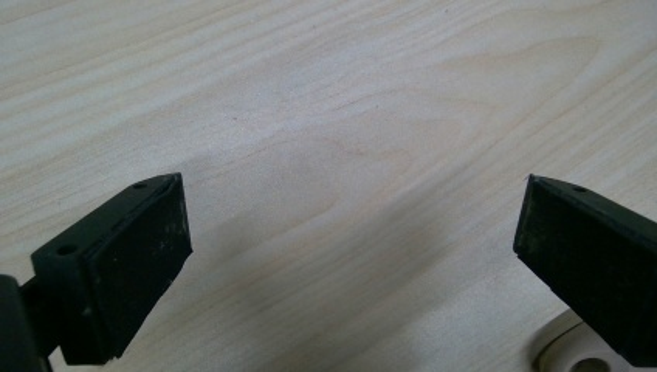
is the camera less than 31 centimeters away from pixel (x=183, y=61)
Yes.
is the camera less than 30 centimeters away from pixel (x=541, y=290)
Yes.
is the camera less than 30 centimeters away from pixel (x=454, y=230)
Yes.
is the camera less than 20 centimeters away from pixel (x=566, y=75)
Yes.
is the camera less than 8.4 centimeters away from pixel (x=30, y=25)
No.
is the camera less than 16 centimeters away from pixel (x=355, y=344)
Yes.
